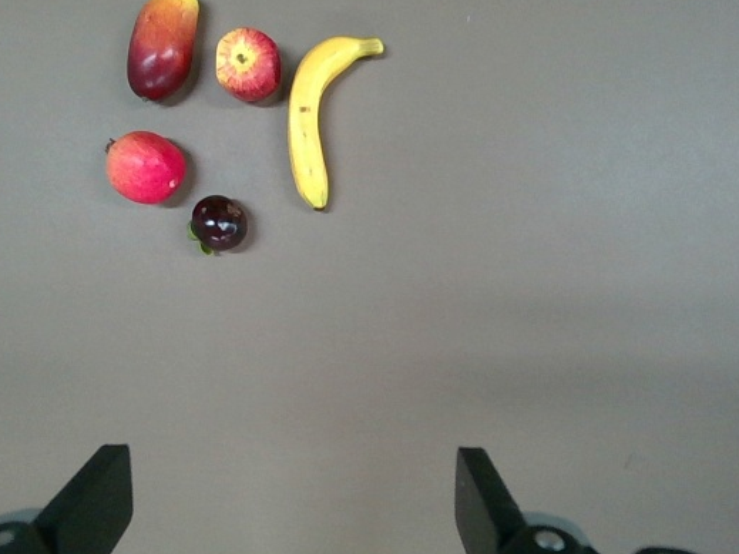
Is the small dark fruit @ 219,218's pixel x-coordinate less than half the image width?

Yes

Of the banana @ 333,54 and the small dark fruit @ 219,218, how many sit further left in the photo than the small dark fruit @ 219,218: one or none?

None

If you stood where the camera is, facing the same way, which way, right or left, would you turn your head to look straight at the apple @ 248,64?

Left

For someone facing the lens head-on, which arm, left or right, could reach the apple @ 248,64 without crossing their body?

Right

